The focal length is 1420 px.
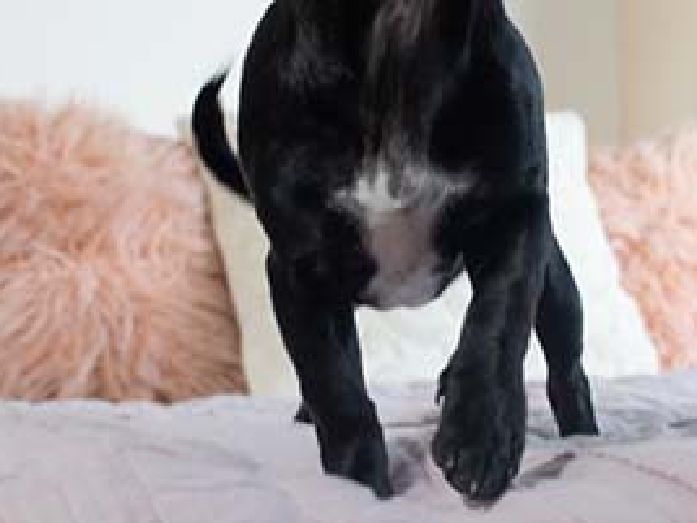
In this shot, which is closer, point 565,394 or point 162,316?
point 565,394

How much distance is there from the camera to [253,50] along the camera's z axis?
63 centimetres

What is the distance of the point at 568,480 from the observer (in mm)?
616

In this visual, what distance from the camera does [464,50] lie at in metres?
0.59

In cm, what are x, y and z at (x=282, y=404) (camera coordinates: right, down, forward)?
(-5, 11, 109)

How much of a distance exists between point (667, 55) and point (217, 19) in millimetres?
737

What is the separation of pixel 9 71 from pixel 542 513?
63.6 inches

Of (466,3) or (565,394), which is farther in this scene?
(565,394)

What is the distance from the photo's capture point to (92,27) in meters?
2.08

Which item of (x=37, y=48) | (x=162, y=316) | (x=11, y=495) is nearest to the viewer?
(x=11, y=495)

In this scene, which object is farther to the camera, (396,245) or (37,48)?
(37,48)

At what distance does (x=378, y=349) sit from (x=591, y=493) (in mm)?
859

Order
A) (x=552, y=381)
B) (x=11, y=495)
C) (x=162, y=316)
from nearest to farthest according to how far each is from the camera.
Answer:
(x=11, y=495) < (x=552, y=381) < (x=162, y=316)

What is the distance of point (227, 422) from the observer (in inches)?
31.3

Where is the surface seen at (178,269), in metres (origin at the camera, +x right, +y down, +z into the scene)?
(-0.19, 0.01, 1.56)

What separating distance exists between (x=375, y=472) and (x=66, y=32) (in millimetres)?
1588

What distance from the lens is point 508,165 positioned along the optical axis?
0.60 meters

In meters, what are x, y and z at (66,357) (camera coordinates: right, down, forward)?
(-0.29, 0.10, 1.46)

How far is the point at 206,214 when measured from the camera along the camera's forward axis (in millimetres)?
1615

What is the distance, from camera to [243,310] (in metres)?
1.53

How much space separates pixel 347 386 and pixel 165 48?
1571 millimetres

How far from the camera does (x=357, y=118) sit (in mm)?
582

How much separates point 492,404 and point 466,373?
2 cm
